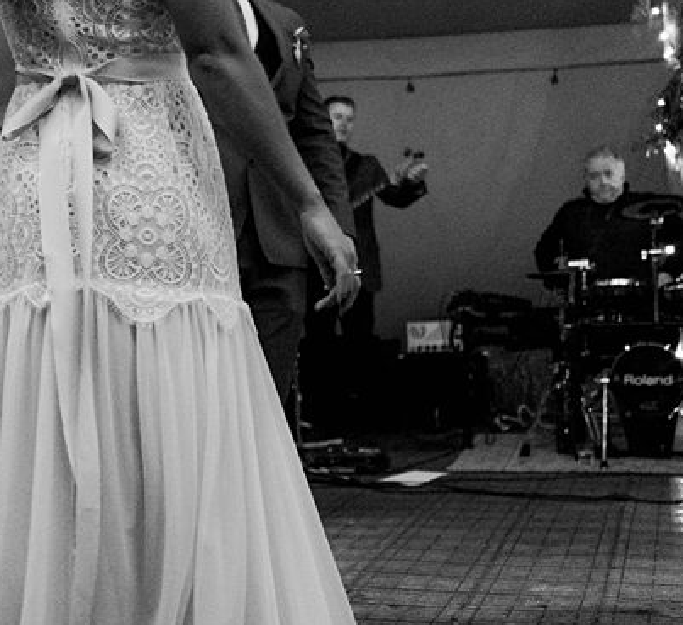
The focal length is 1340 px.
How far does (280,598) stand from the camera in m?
1.76

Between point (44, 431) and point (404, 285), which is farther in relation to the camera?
point (404, 285)

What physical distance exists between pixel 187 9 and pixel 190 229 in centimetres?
28

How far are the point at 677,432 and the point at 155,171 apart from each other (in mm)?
5476

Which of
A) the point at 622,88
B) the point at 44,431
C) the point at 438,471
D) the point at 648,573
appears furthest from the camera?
the point at 622,88

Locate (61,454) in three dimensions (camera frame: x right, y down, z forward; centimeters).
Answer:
(-35, 18, 170)

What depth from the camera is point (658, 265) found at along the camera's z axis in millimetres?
6333

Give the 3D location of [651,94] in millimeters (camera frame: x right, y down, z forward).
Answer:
(2098, -1481, 8965)

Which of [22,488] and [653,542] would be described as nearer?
[22,488]

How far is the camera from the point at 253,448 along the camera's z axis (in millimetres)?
1770

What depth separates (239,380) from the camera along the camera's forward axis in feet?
5.90

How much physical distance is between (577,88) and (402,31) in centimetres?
129

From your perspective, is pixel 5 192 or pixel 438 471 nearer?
pixel 5 192

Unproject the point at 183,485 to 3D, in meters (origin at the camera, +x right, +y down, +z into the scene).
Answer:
(-0.19, 0.21, 1.69)

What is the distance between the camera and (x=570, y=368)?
648 centimetres

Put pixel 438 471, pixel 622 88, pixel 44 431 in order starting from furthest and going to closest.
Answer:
1. pixel 622 88
2. pixel 438 471
3. pixel 44 431

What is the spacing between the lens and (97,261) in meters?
1.74

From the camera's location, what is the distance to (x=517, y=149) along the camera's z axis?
30.6 feet

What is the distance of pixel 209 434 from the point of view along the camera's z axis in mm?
1724

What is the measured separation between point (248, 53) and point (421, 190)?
212 inches

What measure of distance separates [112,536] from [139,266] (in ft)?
1.12

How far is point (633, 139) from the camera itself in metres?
9.02
